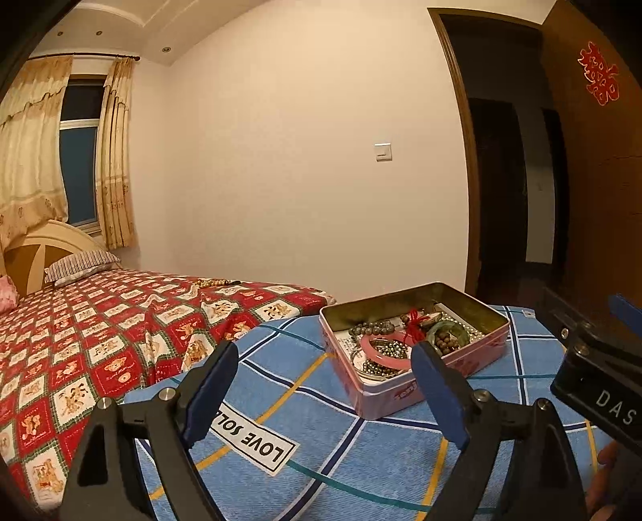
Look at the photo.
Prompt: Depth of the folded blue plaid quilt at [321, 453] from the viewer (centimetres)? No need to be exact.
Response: 16 cm

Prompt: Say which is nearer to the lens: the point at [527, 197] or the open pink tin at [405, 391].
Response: the open pink tin at [405, 391]

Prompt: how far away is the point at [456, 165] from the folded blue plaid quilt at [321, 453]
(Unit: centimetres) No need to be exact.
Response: 131 cm

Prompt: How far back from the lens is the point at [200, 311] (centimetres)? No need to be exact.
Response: 41 cm

